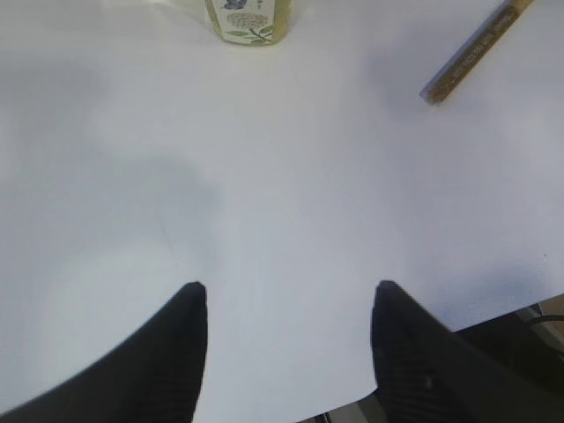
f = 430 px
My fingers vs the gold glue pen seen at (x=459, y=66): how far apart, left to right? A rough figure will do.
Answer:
13cm to the right
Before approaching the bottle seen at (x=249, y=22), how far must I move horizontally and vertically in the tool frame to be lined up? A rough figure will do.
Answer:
3cm to the left / 8cm up
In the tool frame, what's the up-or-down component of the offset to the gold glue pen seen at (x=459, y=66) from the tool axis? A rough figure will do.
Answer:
5cm up
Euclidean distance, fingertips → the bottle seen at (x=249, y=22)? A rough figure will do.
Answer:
23cm
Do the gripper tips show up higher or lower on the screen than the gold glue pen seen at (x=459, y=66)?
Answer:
lower
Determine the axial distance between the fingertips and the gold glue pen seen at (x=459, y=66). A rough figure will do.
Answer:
25cm
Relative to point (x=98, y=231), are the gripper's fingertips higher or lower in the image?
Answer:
lower
